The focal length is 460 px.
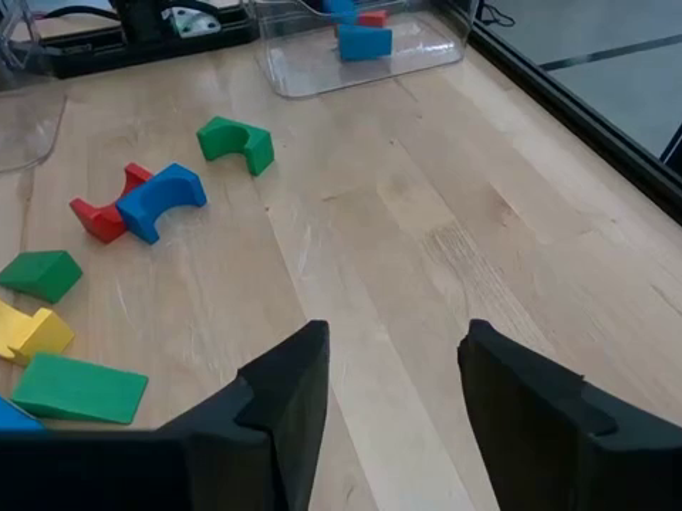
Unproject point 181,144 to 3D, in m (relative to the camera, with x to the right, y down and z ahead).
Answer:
(-0.154, -0.108, 0.450)

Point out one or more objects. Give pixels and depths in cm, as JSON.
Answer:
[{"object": "green arch", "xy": [237, 141], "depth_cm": 42.0}, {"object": "blue arch", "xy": [165, 200], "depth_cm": 37.5}]

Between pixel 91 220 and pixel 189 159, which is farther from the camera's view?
pixel 189 159

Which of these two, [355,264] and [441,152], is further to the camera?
[441,152]

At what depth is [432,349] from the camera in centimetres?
29.2

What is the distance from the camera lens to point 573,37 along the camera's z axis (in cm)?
231.3

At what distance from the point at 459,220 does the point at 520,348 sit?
287 mm

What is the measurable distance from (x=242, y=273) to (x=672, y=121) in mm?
2124

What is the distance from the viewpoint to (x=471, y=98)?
0.478 metres

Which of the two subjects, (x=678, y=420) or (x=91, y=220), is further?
(x=91, y=220)

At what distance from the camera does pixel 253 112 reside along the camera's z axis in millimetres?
480

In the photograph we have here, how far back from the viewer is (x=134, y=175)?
37.2 cm

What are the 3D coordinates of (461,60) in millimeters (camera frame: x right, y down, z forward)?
(140, -228, 532)

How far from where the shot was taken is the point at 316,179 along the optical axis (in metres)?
0.406

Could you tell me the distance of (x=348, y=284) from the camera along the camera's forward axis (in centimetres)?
33.0

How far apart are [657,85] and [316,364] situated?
8.226 ft

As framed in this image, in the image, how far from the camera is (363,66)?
49.2 centimetres

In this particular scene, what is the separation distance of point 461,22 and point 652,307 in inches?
14.71
